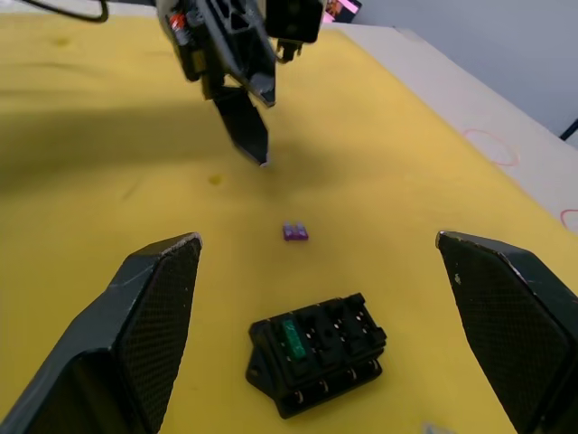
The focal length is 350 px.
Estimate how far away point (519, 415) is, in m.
0.070
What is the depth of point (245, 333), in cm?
20.4
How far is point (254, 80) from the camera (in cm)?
19.1
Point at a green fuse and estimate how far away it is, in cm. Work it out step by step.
Position in the image: (298, 352)
Endpoints: (285, 320), (300, 358)
Apparent span = sqrt((300 - 285)^2 + (358 - 320)^2) = 41 px
Actual span: about 2.0 cm
Depth = focal length * actual span / apparent span = 350 * 2.0 / 41 = 17.1 cm
